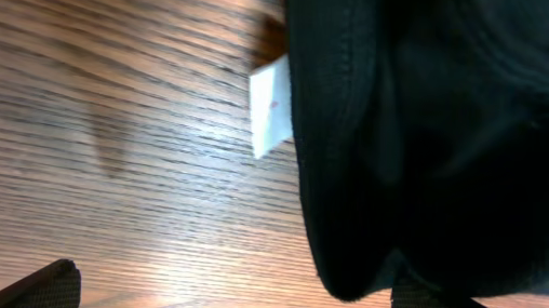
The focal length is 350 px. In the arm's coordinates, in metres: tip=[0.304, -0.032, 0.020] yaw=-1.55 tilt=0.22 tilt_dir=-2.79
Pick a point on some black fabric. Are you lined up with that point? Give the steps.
Black fabric: at (436, 47)
Spot straight below the gripper: (230, 199)
Error right in the picture ≈ 0.051 m
Error up in the picture ≈ 0.054 m
Picture right, in the arm's axes = (cos(yaw), sin(yaw)) = (cos(-1.55), sin(-1.55)) = (0.021, -1.000)
Picture up, in the arm's axes = (-sin(yaw), cos(yaw)) = (1.000, 0.021)
Move = error right * picture right + error up * picture up = 0.051 * (0.021, -1.000) + 0.054 * (1.000, 0.021) = (0.055, -0.050) m
Target = tip + move = (0.304, -0.032) + (0.055, -0.050) = (0.359, -0.082) m
Distance to move = sqrt(0.055^2 + (-0.050)^2) = 0.074 m
Lined up (within 0.02 m)? 0.074 >= 0.02, so no
